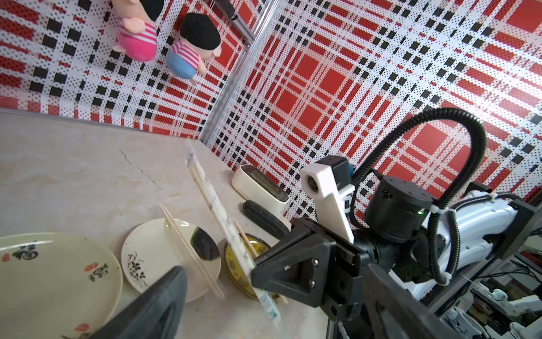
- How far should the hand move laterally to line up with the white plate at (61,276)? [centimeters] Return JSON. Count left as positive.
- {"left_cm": 24.1}
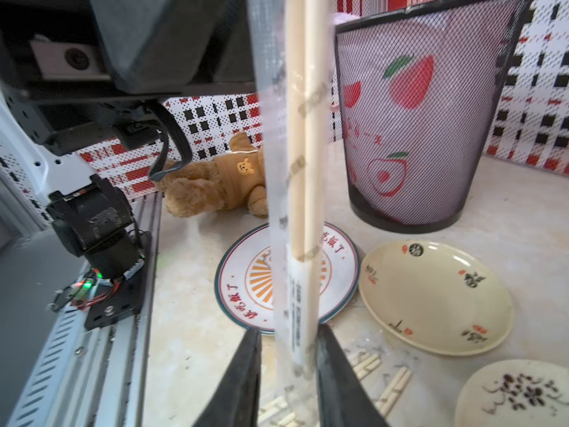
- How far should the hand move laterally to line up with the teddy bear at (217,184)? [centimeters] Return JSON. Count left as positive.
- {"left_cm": 13.8}
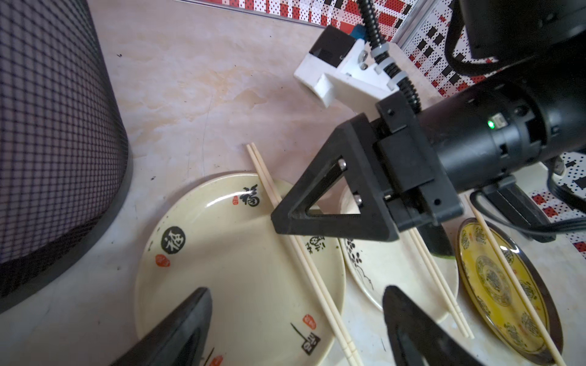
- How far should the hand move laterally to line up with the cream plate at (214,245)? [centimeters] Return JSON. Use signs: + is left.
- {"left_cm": 6.4}
